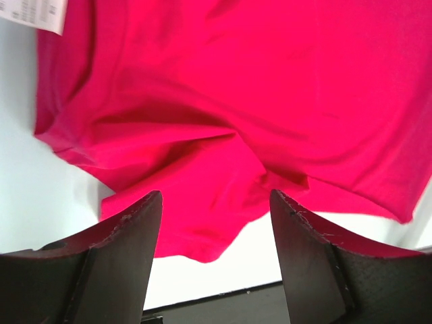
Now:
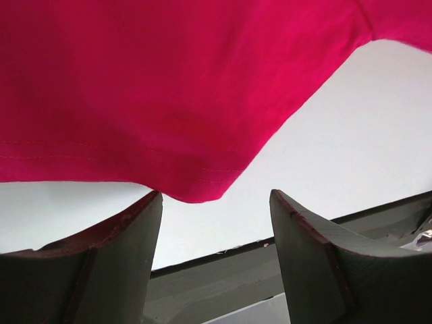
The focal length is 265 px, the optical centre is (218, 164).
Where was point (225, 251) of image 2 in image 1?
[224, 293]
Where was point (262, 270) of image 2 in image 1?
[246, 312]
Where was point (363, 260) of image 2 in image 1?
on the gripper
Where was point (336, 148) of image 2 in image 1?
hidden
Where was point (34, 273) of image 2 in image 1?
on the gripper
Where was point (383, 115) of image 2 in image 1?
hidden
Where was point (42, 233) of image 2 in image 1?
hidden
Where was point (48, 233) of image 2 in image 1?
hidden
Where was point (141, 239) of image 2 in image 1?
on the gripper
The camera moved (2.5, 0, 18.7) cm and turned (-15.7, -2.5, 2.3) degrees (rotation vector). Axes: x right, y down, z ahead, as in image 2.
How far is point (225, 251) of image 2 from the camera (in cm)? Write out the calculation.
Match in image 1: (224, 293)
Lens distortion: small
Without the rotation = (224, 293) rotated by (15.7, 2.5, -2.3) degrees = (238, 212)
Disparity in y = 212 - 251 = -39 px
Pixels from centre = 212 - 164 = 48 px
Depth = (focal length * move down - pixels from centre * move ahead) / disparity = (265 * 0 - 48 * 18.7) / (-39) = (0 - 897.6) / (-39) = -897.6 / (-39) = 23.0 cm
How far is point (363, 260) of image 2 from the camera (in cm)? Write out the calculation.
Match in image 1: it moves with the camera, so can't triangulate
Depth ~ 5.5 cm
